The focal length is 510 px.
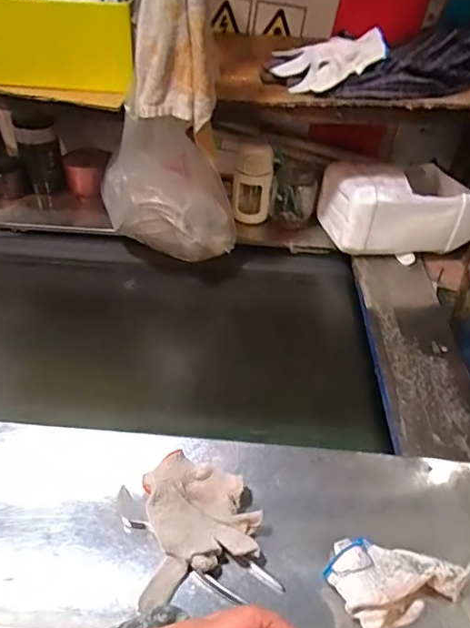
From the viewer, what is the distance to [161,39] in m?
0.669

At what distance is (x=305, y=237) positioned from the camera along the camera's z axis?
3.345 ft

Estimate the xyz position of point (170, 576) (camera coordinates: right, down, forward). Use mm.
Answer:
(-63, 257, 481)

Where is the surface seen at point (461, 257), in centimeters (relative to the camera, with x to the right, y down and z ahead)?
(43.8, -10.8, 100.5)

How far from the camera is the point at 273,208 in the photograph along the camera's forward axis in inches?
41.71

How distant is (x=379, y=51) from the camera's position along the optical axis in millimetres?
822

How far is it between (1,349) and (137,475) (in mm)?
553

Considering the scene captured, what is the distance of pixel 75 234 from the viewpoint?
1002 millimetres

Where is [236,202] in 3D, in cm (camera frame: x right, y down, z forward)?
(0.4, -22.8, 106.9)

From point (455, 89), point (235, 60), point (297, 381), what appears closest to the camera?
point (297, 381)

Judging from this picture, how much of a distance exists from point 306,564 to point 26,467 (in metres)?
0.322

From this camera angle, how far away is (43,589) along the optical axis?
18.62 inches

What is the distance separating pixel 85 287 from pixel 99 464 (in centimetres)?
41.7

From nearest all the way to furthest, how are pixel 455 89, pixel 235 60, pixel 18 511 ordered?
pixel 18 511 < pixel 455 89 < pixel 235 60

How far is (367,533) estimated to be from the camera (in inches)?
20.53

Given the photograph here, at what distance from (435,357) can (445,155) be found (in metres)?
0.523

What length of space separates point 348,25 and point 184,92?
1.605 feet

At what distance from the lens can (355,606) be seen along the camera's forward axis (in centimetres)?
44.9

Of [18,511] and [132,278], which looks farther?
[132,278]

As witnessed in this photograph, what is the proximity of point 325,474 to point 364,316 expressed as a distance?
1.173ft

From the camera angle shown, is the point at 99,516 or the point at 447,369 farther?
the point at 447,369

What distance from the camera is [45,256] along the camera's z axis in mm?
982

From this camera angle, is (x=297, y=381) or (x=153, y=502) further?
(x=297, y=381)
